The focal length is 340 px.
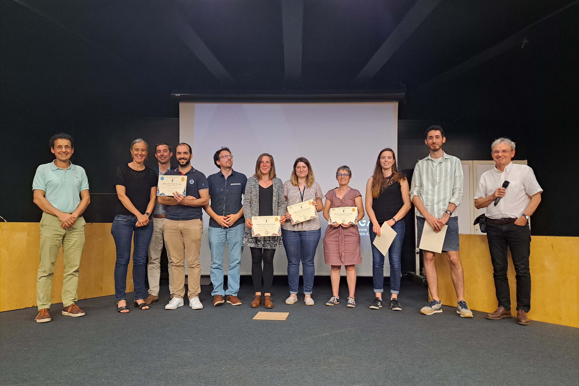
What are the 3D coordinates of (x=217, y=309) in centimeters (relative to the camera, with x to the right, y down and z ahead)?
(-72, 115, 343)

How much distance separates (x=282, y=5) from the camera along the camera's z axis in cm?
340

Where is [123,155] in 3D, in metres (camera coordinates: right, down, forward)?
(-2.42, -0.54, 5.03)

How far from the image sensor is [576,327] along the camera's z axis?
279 cm

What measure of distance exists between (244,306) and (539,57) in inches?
188

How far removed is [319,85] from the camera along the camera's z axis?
5.56 m

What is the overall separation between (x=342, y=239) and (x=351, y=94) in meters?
2.39

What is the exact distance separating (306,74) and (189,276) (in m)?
3.49

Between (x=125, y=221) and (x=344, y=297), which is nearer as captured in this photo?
(x=125, y=221)

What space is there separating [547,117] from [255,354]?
16.8ft

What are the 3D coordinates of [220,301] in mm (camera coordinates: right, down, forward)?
(-712, 1109, 3535)

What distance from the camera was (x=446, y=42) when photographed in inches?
172

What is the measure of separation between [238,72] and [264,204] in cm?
272

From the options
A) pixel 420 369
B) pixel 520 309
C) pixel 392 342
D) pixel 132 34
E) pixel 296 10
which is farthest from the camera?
pixel 132 34

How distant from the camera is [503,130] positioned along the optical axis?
5.48 meters

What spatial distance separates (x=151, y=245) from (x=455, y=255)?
10.4ft

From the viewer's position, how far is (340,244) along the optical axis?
3.62 m

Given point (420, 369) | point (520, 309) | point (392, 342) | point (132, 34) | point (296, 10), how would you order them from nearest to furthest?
1. point (420, 369)
2. point (392, 342)
3. point (520, 309)
4. point (296, 10)
5. point (132, 34)

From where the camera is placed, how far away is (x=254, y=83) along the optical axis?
5484mm

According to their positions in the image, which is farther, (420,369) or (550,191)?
(550,191)

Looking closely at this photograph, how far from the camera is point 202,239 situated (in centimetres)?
491

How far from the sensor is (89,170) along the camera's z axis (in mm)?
4676

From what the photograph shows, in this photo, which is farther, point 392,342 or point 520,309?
point 520,309
